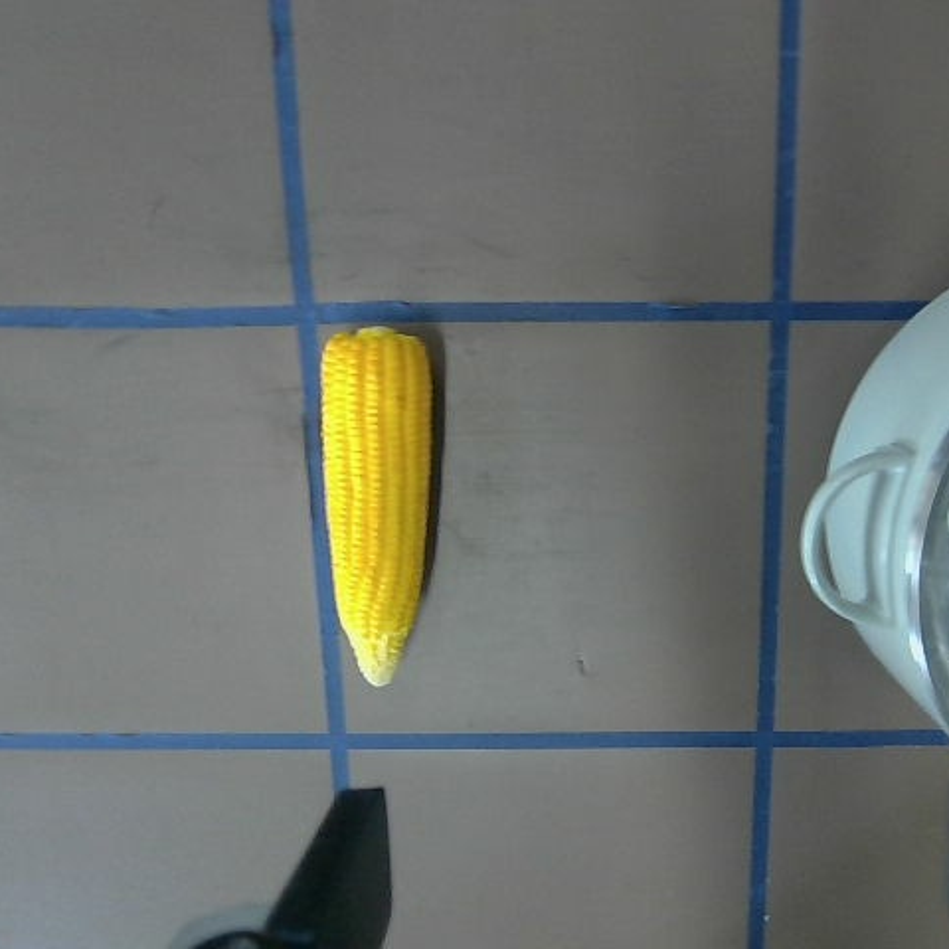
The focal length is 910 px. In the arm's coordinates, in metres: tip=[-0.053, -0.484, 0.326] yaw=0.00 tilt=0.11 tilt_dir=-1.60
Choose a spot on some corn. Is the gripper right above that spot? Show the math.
Corn: pixel (374, 424)
Where the gripper would land: (614, 456)
Offset right in the picture ≈ -0.114 m
Offset up in the picture ≈ 0.025 m
Picture right, in the arm's axes = (cos(yaw), sin(yaw)) = (cos(0.00), sin(0.00)) = (1.000, 0.000)
Picture up, in the arm's axes = (-sin(yaw), cos(yaw)) = (0.000, 1.000)
Move = offset right × picture right + offset up × picture up = -0.114 × (1.000, 0.000) + 0.025 × (0.000, 1.000) = (-0.114, 0.025) m
New position = tip + move = (-0.053, -0.484) + (-0.114, 0.025) = (-0.167, -0.459) m
Distance to move = √((-0.114)² + 0.025²) = 0.117 m
Lined up (within 0.02 m)? 0.117 ≥ 0.02, so no
